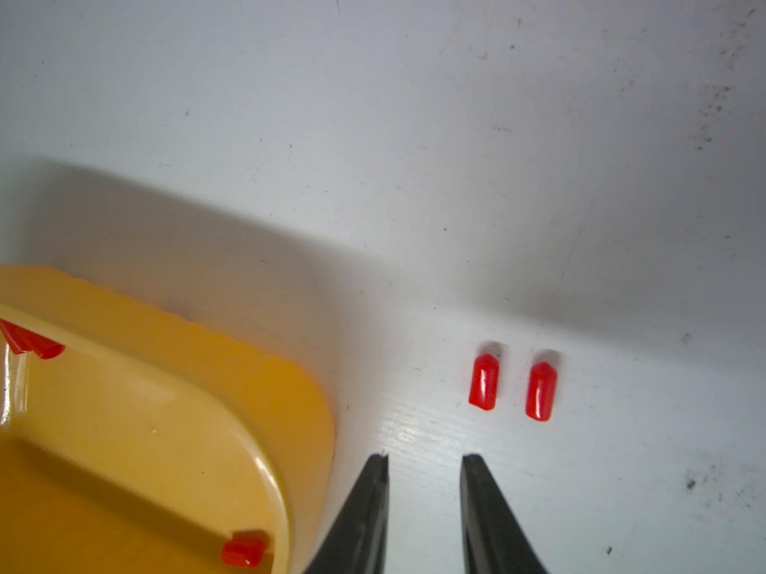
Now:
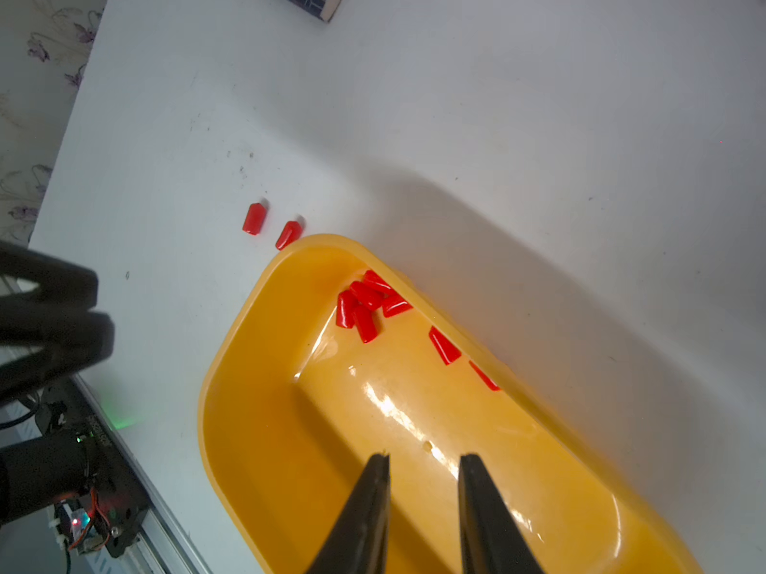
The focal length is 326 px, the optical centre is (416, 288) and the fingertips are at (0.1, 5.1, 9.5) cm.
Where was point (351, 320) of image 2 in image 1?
[25, 340]
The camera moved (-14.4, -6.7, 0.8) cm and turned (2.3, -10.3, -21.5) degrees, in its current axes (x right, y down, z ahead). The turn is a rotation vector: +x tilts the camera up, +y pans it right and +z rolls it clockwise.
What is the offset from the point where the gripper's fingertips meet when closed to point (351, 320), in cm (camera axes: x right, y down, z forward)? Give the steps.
Same point in image 1: (25, 340)
Lens distortion: small
Corrected for the turn = (25, 340) rotated by (-2.3, 10.3, 21.5) degrees = (148, 230)
Parallax in x = 148 - 351 = -203 px
Pixels from centre = 148 - 416 = -268 px
Depth = (focal length * move right - pixels from centre * move ahead) / parallax = (326 * (-14.4) - (-268) * 0.8) / (-203) = (-4694.4 - (-214.4)) / (-203) = -4480 / (-203) = 22.1 cm
Right of the camera = (x - centre x) * depth / focal length = (351 - 416) * 22.1 / 326 = -4.4 cm
Down from the camera = (y - centre y) * depth / focal length = (320 - 288) * 22.1 / 326 = 2.2 cm
From the fingertips = (right, down, depth) - fingertips = (-4.4, 2.2, 22.1) - (0.1, 5.1, 9.5) = (-4.5, -2.9, 12.6) cm
Would the fingertips close on that exact spot? no
